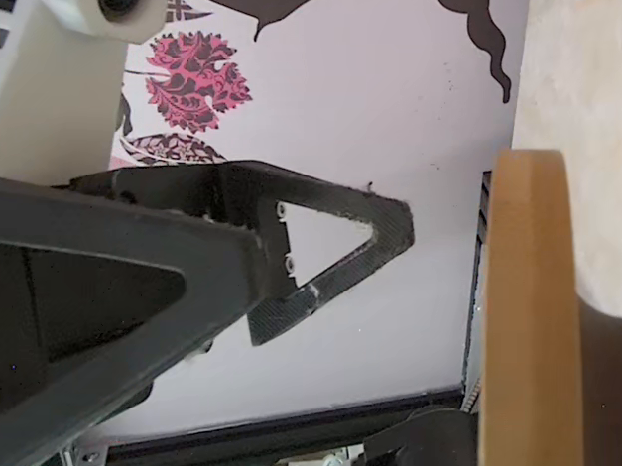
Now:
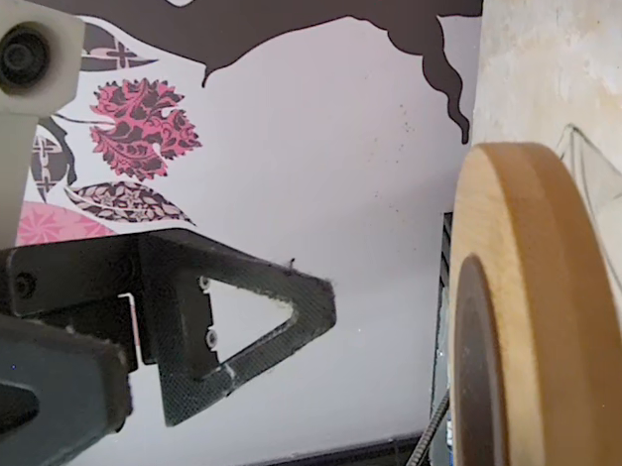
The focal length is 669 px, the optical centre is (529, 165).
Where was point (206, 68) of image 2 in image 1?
[259, 22]
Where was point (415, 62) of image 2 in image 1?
[460, 21]
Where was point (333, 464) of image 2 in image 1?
[372, 414]
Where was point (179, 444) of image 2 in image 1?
[224, 392]
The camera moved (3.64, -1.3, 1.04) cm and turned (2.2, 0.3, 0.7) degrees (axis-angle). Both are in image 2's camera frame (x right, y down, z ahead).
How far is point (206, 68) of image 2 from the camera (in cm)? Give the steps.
Match in image 1: (259, 22)
Lens distortion: small, but non-square pixels can throw off triangulation
Depth by eye ≈ 55.4 cm
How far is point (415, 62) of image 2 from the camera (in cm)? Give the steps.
Match in image 1: (460, 21)
Lens distortion: small, but non-square pixels can throw off triangulation
Depth by eye ≈ 61.2 cm
